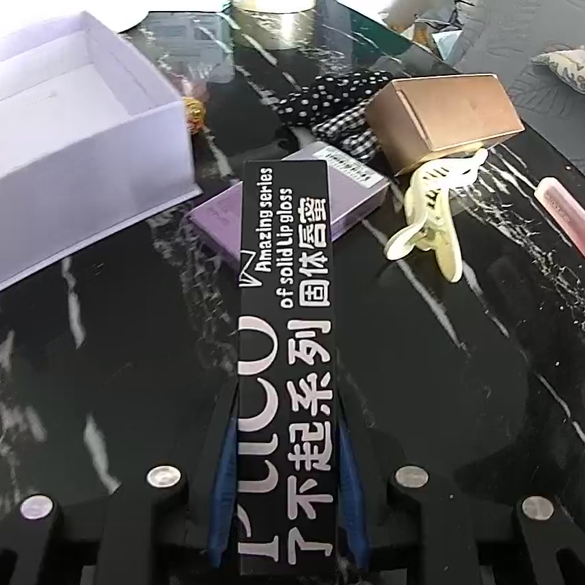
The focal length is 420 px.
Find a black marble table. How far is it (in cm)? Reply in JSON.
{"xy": [22, 385], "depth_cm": 15.1}
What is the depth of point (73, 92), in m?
0.28
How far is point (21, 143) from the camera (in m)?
0.24
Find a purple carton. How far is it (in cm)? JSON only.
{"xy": [353, 200], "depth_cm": 20.0}
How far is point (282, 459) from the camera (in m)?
0.10
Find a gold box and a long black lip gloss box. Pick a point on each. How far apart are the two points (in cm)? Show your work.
Gold box: at (449, 118), depth ~ 20.5 cm
Long black lip gloss box: at (284, 304), depth ~ 10.9 cm
Offset in the image plane ~ 13.2 cm
Depth offset = 20.5 - 10.9 = 9.6 cm
Straight-line distance = sqrt(offset in the image plane**2 + depth offset**2) = sqrt(13.2**2 + 9.6**2) = 16.3 cm
